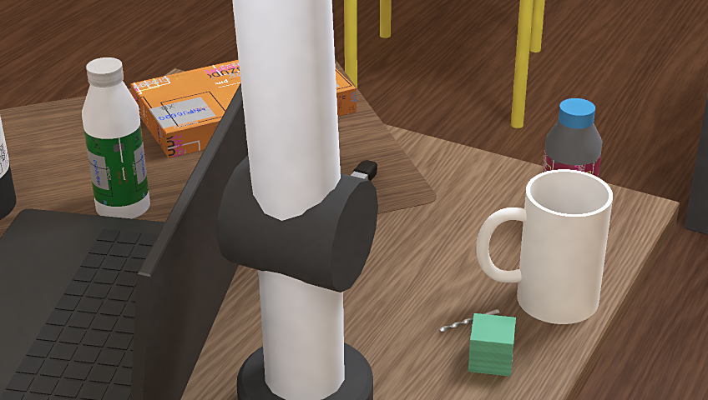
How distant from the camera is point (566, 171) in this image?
0.96 metres

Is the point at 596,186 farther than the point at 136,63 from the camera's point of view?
No

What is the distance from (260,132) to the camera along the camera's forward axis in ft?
2.39

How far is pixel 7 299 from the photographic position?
0.98m

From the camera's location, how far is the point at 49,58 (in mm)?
3012

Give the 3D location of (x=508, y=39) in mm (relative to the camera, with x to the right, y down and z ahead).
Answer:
(389, -406, 3083)

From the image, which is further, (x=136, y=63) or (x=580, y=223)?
(x=136, y=63)

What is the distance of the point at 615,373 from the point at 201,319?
1.27 meters

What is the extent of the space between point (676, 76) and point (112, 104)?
6.977ft

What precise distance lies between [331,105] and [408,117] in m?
2.04

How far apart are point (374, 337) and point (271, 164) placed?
0.866 feet

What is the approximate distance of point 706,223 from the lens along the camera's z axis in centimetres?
235.3

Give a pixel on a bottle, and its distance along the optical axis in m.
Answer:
[114,142], 1.050 m

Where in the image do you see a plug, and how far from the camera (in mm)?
(366,170), 1136 mm

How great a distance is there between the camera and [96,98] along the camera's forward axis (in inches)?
40.77

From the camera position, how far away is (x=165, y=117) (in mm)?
1190

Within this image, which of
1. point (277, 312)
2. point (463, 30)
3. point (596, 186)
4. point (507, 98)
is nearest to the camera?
point (277, 312)

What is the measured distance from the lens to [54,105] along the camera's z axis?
1271mm

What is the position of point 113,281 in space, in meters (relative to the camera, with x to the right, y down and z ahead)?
(-0.197, 0.067, 0.998)
